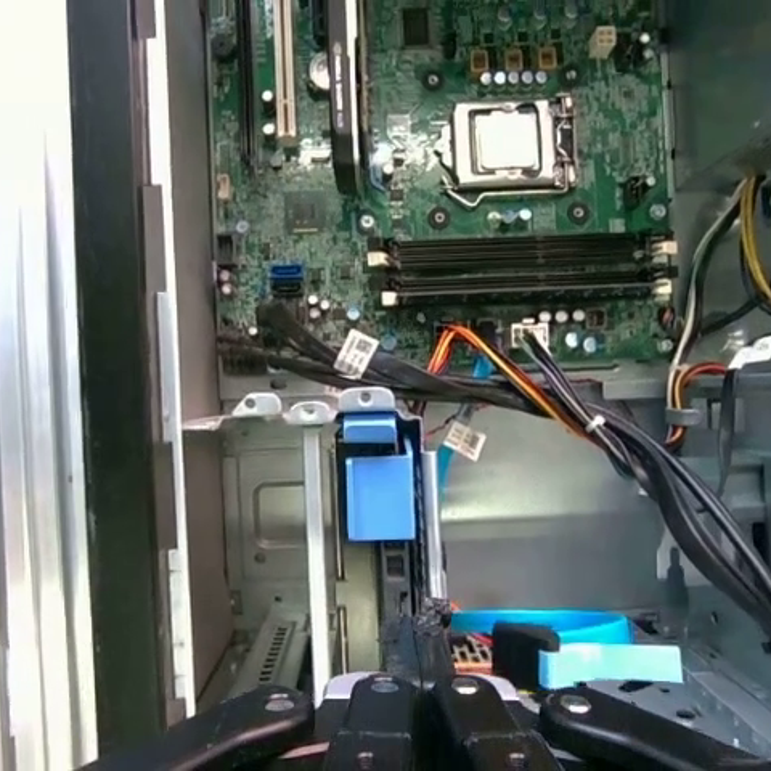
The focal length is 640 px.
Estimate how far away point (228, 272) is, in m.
0.333
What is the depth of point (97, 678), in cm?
18.1
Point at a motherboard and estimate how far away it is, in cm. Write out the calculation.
Position in the image: (432, 164)
Edge pixels: (214, 183), (667, 183)
Size in the image = 667 - 214 = 453 px
Actual size ≈ 24.5 cm
Depth = focal length · actual size / size in the image = 640 · 24.5 / 453 = 34.6 cm
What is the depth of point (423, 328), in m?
0.340
